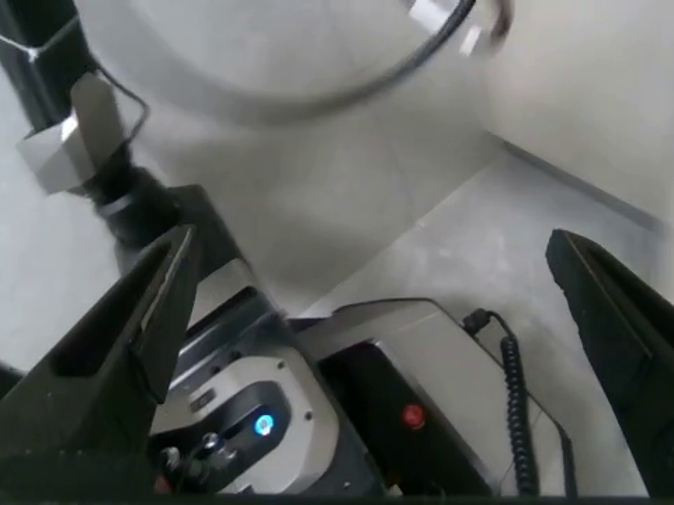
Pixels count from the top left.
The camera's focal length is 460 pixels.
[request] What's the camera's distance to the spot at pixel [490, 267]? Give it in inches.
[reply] 36.3 in
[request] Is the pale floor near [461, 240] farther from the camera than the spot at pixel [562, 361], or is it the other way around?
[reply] the pale floor near [461, 240]
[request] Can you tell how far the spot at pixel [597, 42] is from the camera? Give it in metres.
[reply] 0.589 m
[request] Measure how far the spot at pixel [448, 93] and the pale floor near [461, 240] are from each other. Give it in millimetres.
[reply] 311 mm
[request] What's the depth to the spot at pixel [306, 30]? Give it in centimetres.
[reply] 76.4 cm
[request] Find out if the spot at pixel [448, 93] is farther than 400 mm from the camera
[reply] yes
